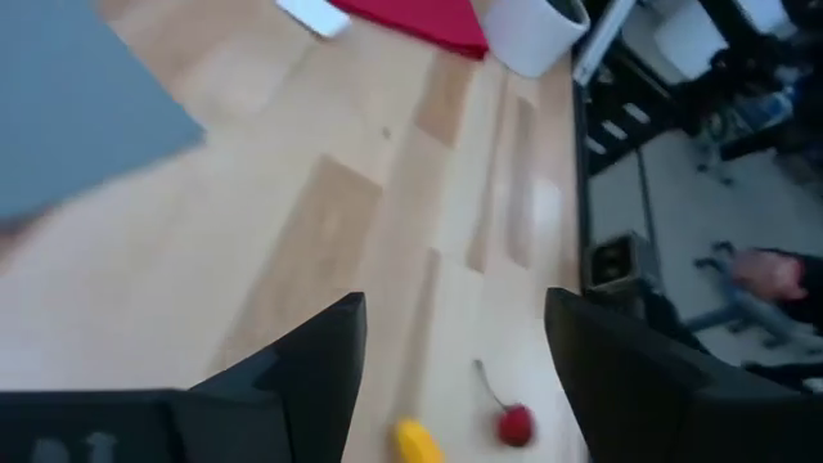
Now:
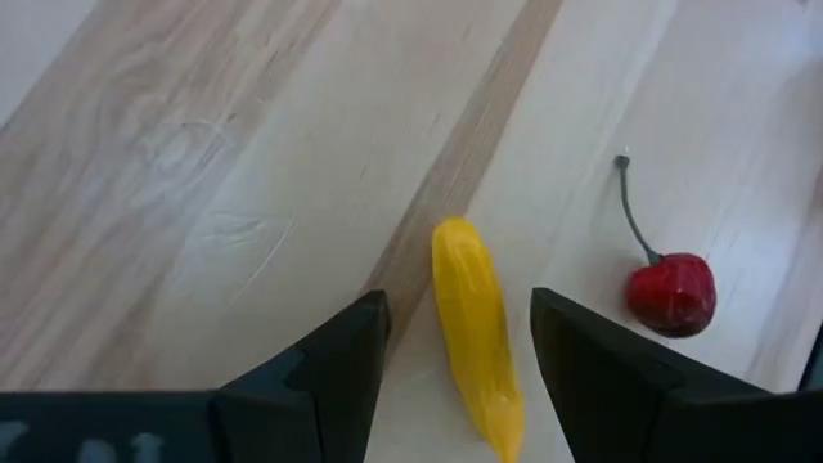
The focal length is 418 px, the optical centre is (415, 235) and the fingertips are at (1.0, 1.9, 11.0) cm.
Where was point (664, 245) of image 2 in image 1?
[506, 399]
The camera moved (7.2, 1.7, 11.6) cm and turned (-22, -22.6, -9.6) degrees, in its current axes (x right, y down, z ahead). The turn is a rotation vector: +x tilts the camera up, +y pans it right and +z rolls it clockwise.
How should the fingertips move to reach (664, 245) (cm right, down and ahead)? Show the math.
Same point in image 1: (506, 399)
Lens distortion: small
With the camera's turn undone = (506, 399) rotated by (22, 22.6, 9.6) degrees = (670, 270)
Disparity in y = 270 − 245 = 25 px
Pixels from centre = 270 − 235 = 35 px
Depth = (focal length × move down − pixels from centre × move ahead) ÷ disparity = (418 × 1.7 − 35 × 11.6) ÷ 25 = (710.6 − 406) ÷ 25 = 304.6 ÷ 25 = 12.2 cm
Right of the camera = (x − centre x) × depth ÷ focal length = (664 − 415) × 12.2 ÷ 418 = 7.3 cm
Down from the camera = (y − centre y) × depth ÷ focal length = (245 − 235) × 12.2 ÷ 418 = 0.3 cm
From the fingertips = (right, down, depth) − fingertips = (7.3, 0.3, 12.2) − (1.0, 1.9, 11.0) = (6.3, -1.6, 1.2) cm
Between the fingers? no
